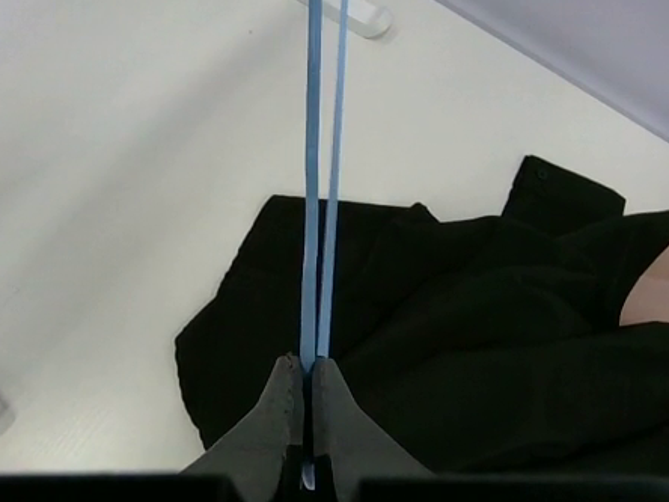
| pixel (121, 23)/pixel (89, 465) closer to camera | pixel (89, 465) |
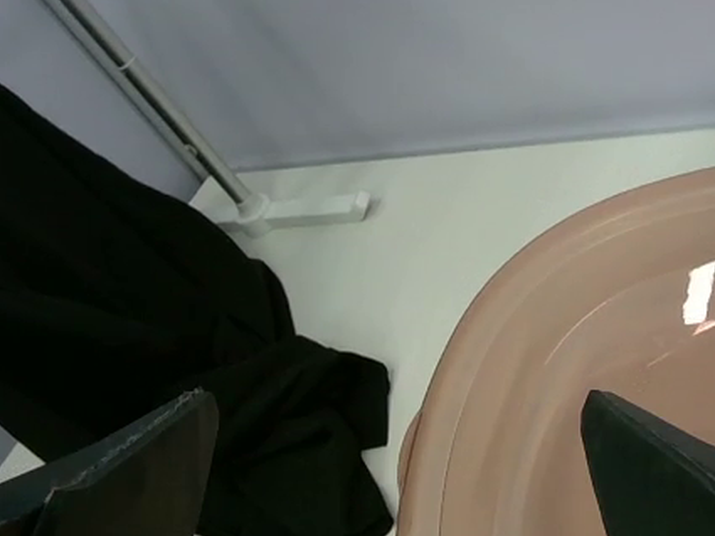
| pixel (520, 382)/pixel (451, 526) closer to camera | pixel (451, 526) |
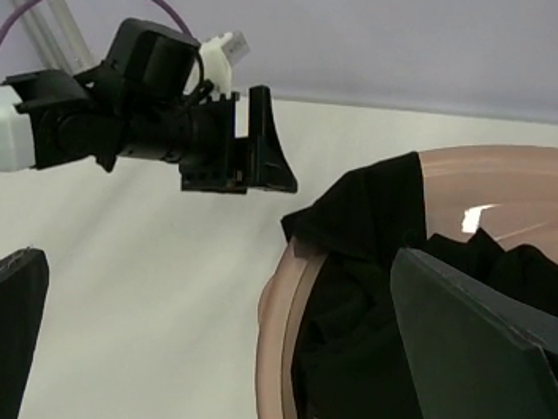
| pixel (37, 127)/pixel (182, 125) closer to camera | pixel (37, 127) |
